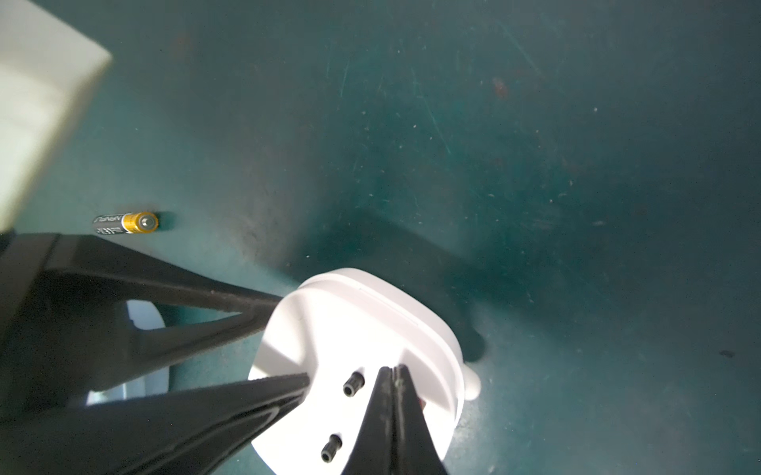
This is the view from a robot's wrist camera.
The in-plane displacement between the gripper axis and the loose battery at pixel (125, 223) amounts to one hundred eighty-eight millimetres to the left and eight millimetres up.
The remaining forward travel before the fingers are even with the loose battery at pixel (125, 223) is one hundred nine millimetres.
